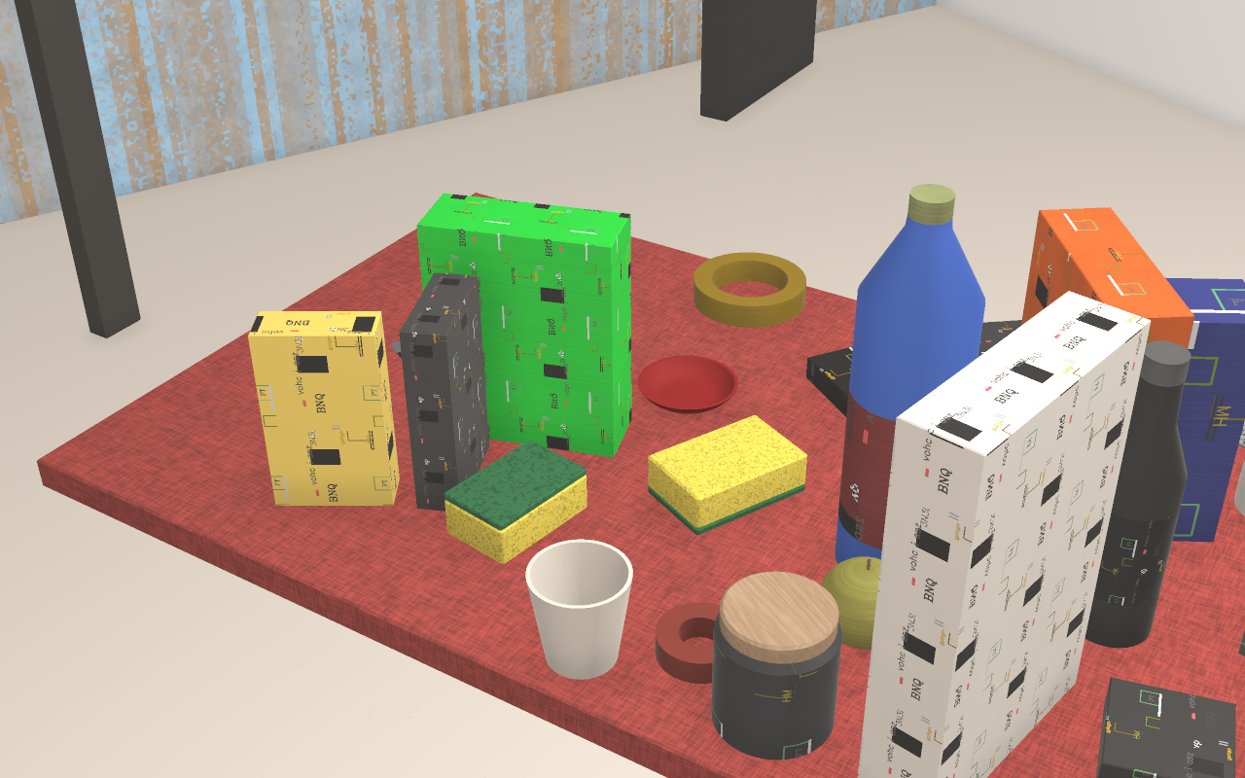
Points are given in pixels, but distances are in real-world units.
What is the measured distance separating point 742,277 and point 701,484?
0.41 metres

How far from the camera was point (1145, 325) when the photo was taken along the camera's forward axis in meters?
0.90

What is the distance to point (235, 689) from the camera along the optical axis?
90.38 inches

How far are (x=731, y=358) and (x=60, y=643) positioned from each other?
143.4 centimetres

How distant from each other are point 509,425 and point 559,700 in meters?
0.32

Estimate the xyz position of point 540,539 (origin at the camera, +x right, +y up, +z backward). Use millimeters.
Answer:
(-65, -119, -1202)

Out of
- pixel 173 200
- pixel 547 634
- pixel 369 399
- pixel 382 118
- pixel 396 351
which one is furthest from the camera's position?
pixel 382 118

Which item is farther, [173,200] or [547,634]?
[173,200]

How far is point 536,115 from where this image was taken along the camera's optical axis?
4157mm

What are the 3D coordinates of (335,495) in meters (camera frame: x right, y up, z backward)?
(-0.234, -0.087, -1.238)

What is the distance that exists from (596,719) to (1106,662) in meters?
0.37

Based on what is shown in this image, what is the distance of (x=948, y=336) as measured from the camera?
3.368ft

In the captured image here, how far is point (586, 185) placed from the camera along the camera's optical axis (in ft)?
12.40

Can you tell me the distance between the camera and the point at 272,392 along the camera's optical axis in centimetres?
118.4

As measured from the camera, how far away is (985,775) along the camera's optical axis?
0.99 metres

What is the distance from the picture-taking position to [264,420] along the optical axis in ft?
3.93

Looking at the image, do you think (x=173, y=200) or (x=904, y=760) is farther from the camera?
(x=173, y=200)
